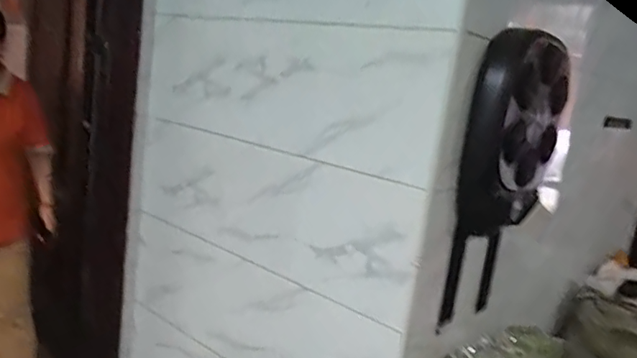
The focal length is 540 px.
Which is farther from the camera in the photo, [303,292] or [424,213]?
[303,292]

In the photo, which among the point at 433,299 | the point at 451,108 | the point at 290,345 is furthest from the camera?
the point at 290,345

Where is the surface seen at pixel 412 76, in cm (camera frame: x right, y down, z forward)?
(25.7, -28.0, 147.5)

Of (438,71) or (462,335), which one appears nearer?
(438,71)

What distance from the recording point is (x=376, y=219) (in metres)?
1.522

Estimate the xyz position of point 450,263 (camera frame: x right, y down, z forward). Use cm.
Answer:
(37.8, 24.2, 154.2)

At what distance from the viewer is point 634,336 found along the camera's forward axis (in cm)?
227.1

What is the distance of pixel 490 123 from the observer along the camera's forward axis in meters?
1.423

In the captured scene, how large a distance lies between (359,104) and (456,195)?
370mm

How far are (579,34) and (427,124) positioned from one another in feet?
4.370

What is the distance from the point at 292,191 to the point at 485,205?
579mm

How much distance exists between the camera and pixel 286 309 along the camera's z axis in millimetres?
1731

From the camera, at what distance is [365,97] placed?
59.72 inches

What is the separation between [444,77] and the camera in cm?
145.2

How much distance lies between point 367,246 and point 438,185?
30.7 cm

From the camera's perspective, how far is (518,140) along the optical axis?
1472 millimetres

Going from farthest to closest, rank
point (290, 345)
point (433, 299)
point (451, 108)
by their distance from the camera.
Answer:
point (290, 345) → point (433, 299) → point (451, 108)

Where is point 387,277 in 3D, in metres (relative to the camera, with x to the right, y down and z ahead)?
(0.196, 0.283, 1.540)

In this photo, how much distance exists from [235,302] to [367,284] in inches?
20.90

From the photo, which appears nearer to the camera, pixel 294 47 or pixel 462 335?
pixel 294 47

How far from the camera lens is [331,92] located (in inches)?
59.77

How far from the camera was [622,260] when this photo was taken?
2.433 m

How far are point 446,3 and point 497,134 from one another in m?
0.369
